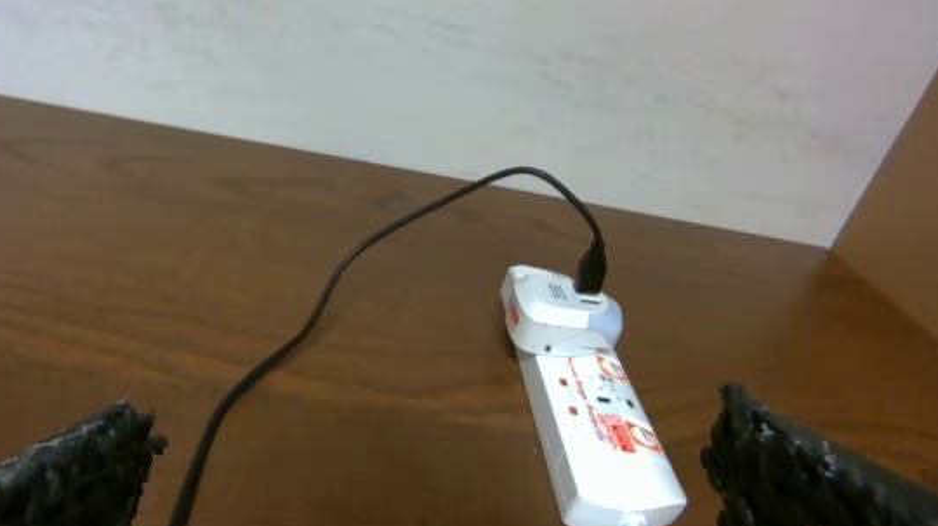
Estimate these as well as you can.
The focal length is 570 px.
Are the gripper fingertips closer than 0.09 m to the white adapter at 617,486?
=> No.
